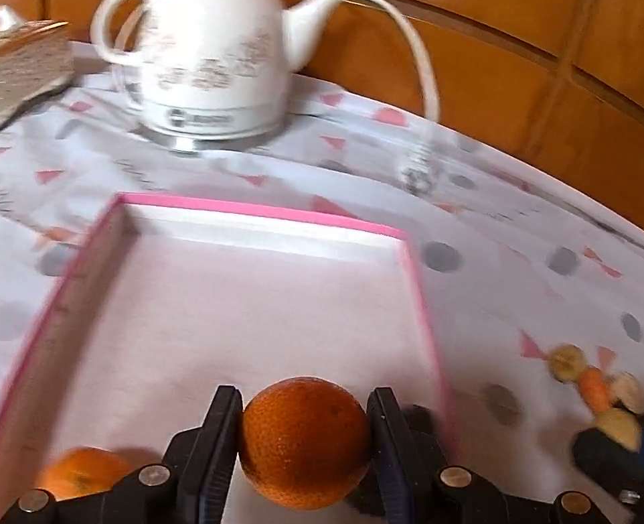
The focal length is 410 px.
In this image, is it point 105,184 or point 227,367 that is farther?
point 105,184

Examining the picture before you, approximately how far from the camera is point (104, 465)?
113mm

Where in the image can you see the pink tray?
(424, 291)

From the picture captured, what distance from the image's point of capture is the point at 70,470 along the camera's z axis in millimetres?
106

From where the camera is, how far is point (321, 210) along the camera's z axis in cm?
30.2

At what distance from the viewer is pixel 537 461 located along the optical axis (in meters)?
0.18

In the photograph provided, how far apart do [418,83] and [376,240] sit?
26.7 centimetres

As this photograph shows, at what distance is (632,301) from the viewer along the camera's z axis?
1.037 feet

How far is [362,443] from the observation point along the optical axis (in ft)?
0.34

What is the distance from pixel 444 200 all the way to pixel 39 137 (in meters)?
0.40

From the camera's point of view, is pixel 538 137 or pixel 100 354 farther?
pixel 538 137

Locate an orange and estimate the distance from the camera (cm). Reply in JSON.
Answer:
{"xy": [304, 443], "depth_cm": 9.7}

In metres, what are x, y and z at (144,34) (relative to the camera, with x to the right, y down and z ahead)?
(-0.152, -0.204, 0.299)

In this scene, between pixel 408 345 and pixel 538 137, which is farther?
pixel 538 137

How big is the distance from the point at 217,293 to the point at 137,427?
9.0 cm

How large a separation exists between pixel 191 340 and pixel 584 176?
472mm

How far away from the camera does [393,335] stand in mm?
226

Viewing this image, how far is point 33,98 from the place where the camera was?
380 mm

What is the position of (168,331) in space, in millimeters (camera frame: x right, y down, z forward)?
(-78, 35, 198)
